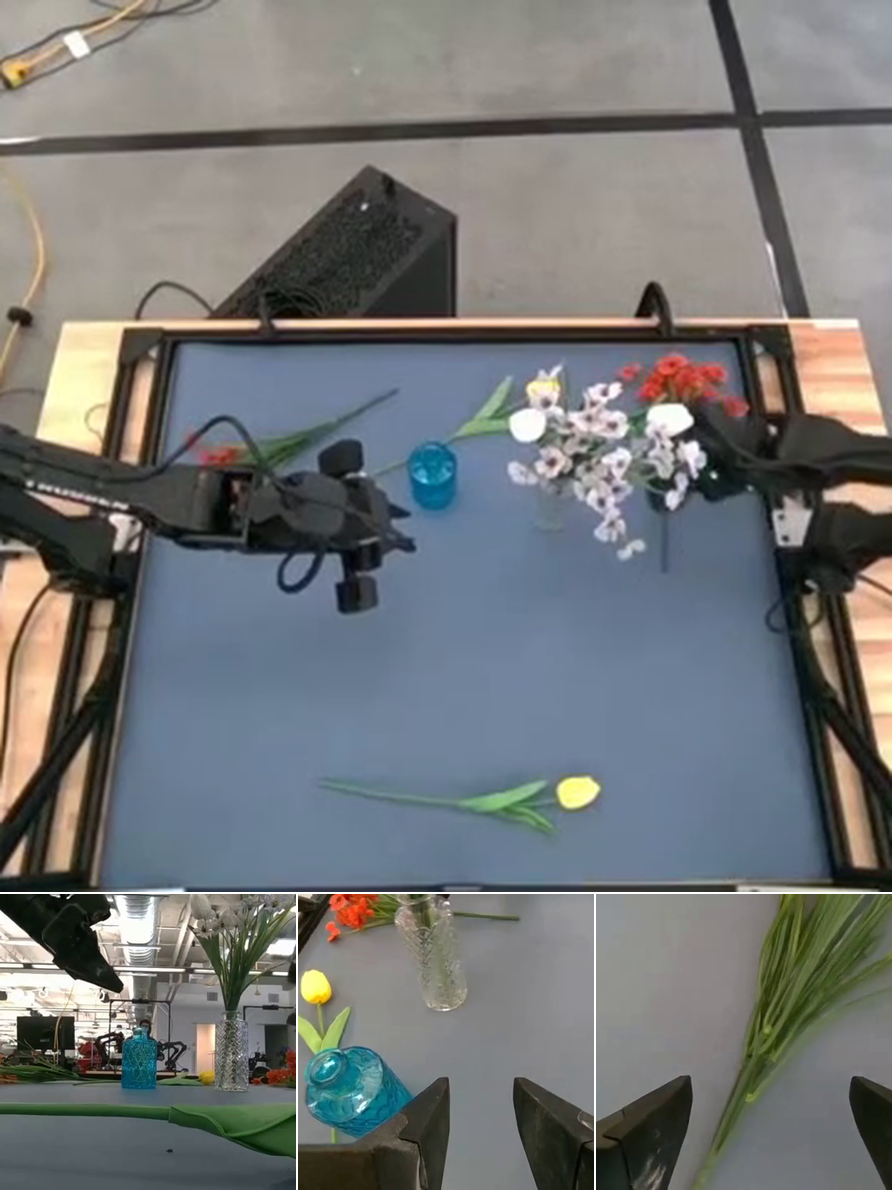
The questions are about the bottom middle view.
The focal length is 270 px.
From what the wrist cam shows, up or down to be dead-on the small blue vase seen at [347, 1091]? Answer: Down
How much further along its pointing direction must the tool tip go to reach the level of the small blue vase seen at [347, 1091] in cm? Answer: 6.5 centimetres
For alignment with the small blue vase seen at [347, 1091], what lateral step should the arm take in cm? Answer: Left by 8.6 centimetres
